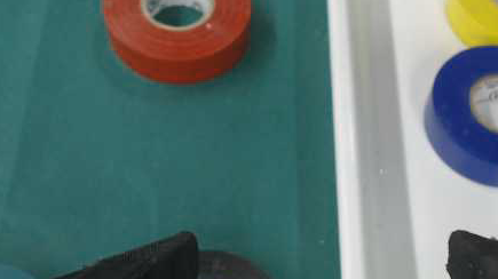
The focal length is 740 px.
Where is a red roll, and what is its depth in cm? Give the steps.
Pixel: (190, 54)
Endpoints: (104, 17), (250, 17)
Size in the image = 250 - 104 = 146 px
Physical size: about 6.9 cm
Distance = focal length * physical size / size in the image = 740 * 6.9 / 146 = 35.0 cm
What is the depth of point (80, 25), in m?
0.37
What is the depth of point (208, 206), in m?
0.34
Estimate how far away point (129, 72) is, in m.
0.36
